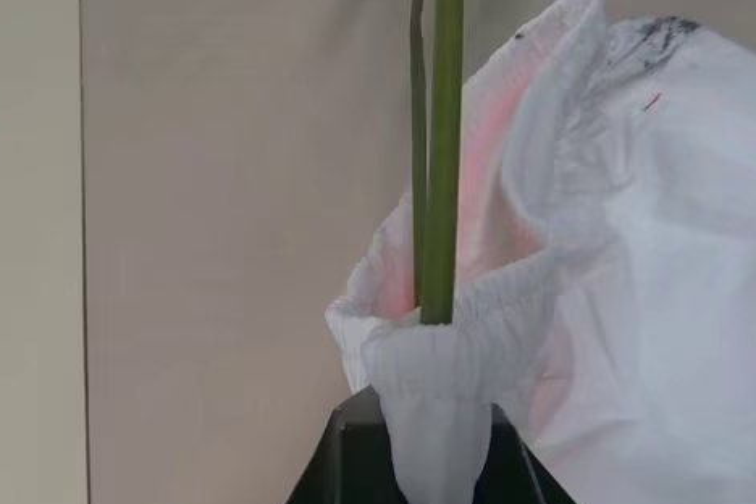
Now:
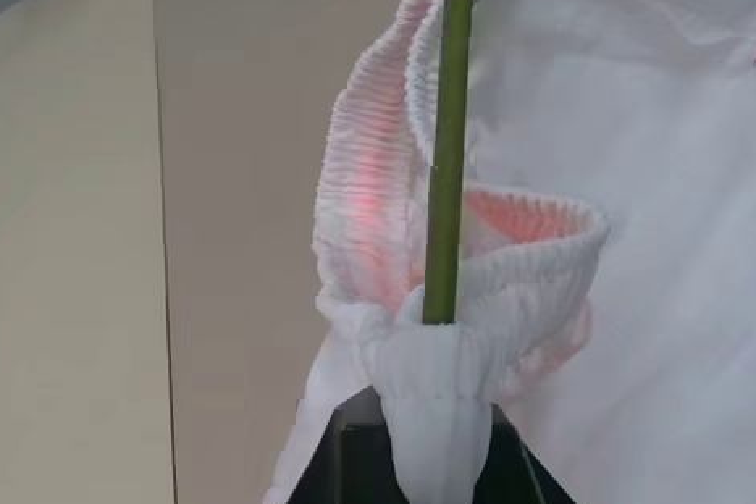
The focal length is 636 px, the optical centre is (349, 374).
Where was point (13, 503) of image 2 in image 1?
out of view
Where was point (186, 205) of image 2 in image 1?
[112, 59]
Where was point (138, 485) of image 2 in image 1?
[47, 371]
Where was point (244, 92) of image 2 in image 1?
out of view
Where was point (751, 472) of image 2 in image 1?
[714, 379]
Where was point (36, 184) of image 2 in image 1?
out of view
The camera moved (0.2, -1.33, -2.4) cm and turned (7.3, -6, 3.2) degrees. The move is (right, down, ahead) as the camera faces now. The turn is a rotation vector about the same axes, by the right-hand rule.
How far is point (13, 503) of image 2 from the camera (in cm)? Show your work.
Match in image 1: out of view, so can't triangulate
Depth ~ 33.6 cm
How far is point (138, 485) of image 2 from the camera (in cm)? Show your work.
Match in image 1: (47, 371)
Lens distortion: small
Without the rotation = (47, 371) rotated by (-7.3, 6, -3.2) degrees = (125, 465)
Shift in y = 465 - 485 = -20 px
Pixels from centre = 465 - 374 = 91 px
Depth = (focal length * move down - pixels from centre * move ahead) / shift = (636 * (-1.33) - 91 * (-2.4)) / (-20) = (-845.88 - (-218.4)) / (-20) = -627.48 / (-20) = 31.4 cm
